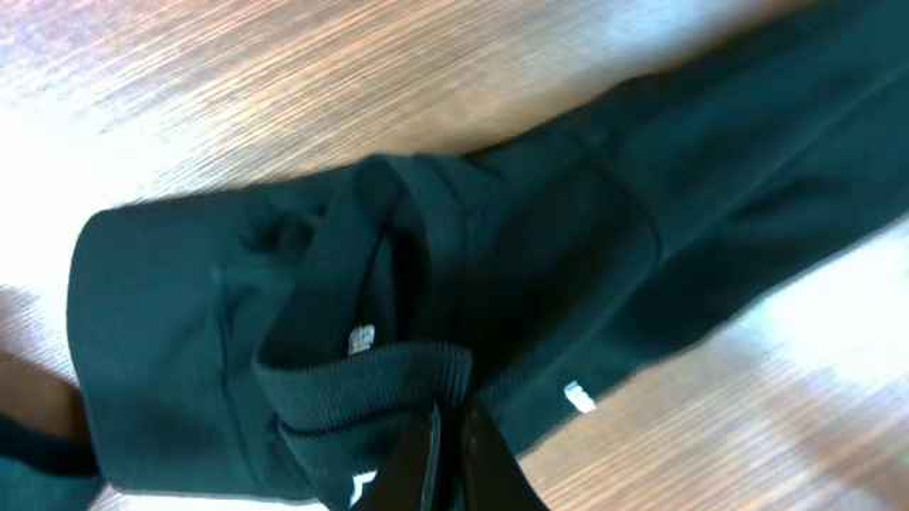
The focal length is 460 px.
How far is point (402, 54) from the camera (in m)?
0.21
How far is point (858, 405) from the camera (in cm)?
31.2
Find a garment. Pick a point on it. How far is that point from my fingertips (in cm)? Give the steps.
Where the fingertips would meet: at (451, 419), depth ≈ 9.5 cm
Garment: at (537, 260), depth ≈ 22.5 cm
Ahead = object depth − fingertip depth = 22.5 − 9.5 = 13.0 cm
Right of the fingertips ≈ 4.1 cm
Down from the fingertips ≈ -3.2 cm
Total distance = √(ahead² + right² + down²) = √(13.0² + 4.1² + (-3.2)²) = 14.0 cm
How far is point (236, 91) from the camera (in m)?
0.20
